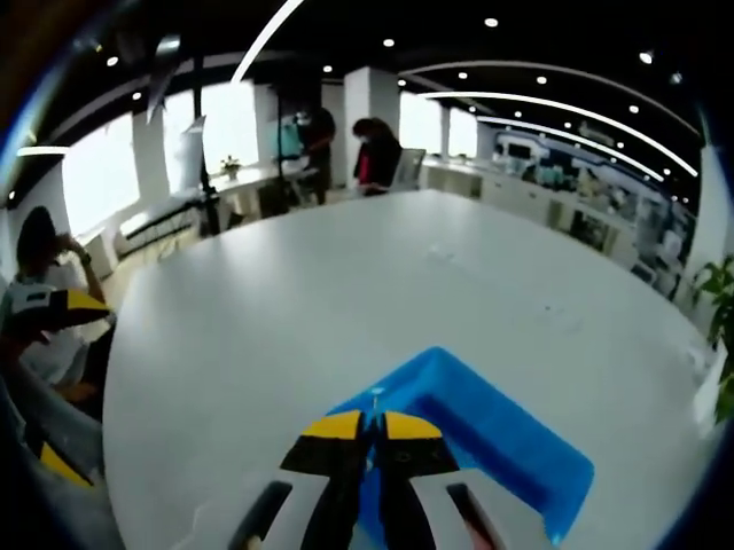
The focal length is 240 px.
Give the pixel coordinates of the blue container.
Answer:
[506,447]

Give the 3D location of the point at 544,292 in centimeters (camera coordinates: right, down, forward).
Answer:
(30.4, 0.0, 34.7)

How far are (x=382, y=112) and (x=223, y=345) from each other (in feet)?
12.796

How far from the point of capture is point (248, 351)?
0.800ft

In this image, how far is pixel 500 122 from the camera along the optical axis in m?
3.896

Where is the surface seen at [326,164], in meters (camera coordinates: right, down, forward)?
(-0.432, -1.271, 2.138)

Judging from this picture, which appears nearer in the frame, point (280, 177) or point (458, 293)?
point (458, 293)

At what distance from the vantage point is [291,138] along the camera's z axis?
133.2 cm

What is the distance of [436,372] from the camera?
0.181 metres

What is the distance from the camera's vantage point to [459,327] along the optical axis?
283mm

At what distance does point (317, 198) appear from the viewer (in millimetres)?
2319

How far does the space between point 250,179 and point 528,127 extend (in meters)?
5.383

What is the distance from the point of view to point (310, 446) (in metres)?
0.069

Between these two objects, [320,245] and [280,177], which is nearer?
[320,245]

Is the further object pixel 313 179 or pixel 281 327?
pixel 313 179

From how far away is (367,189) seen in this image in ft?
5.721

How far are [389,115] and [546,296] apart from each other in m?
3.869

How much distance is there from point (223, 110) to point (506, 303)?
166.19 inches
